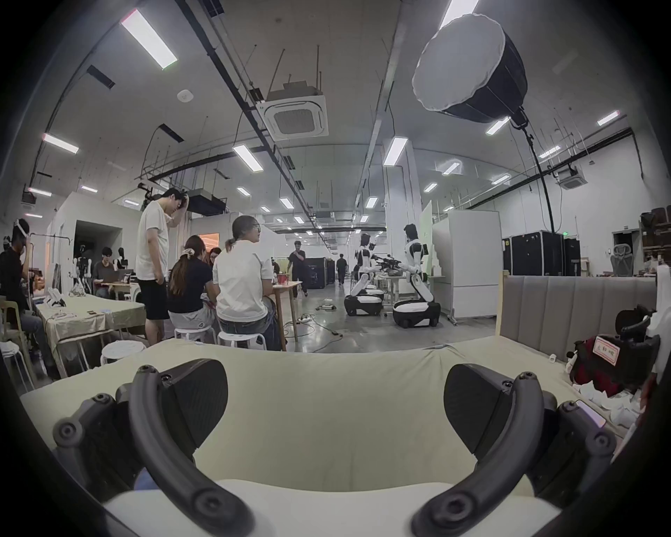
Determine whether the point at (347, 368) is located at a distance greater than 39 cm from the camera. yes
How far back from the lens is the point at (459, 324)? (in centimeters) 257.2 cm
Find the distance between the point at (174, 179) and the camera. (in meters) 5.047 m
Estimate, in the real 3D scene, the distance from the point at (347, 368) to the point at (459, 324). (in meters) 2.608 m
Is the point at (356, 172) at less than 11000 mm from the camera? yes
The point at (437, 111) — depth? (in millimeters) 805 mm
